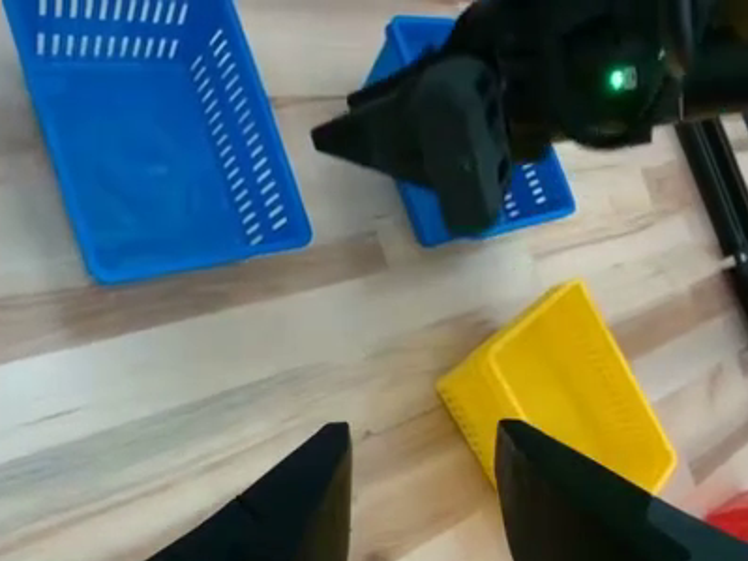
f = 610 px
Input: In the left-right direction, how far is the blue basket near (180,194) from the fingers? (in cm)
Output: Left by 11.6 centimetres.
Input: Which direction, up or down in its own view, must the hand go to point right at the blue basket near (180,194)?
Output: Up.
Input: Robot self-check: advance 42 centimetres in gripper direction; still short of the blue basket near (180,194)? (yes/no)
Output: No.
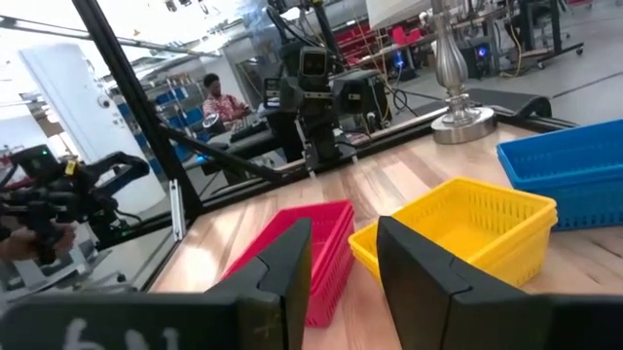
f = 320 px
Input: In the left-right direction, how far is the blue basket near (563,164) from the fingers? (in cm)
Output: Right by 28.1 centimetres.
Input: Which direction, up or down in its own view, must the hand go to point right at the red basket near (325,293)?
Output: Down.
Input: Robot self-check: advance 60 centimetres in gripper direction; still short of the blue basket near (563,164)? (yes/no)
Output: No.
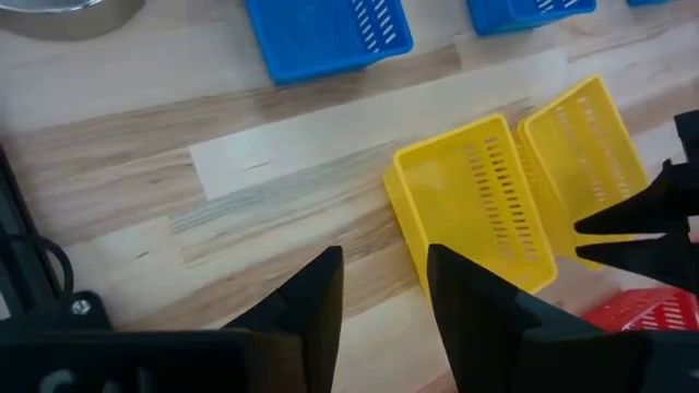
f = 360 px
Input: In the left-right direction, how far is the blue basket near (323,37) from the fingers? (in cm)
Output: Left by 3.5 centimetres.
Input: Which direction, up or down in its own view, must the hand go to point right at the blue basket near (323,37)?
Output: Up.
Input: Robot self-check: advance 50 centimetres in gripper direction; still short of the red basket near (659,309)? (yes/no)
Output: No.
